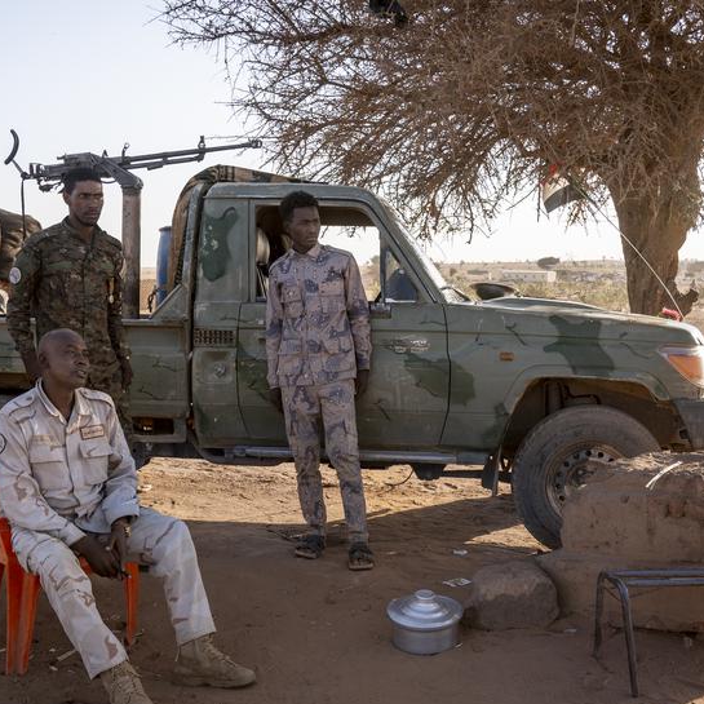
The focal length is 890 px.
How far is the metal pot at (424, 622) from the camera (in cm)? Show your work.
Edge pixels: (386, 612), (462, 612)
Physical size ≈ 32.4 cm
Apparent size = 462 - 386 = 76 px
Depth = focal length * physical size / apparent size = 890 * 32.4 / 76 = 379.4 cm
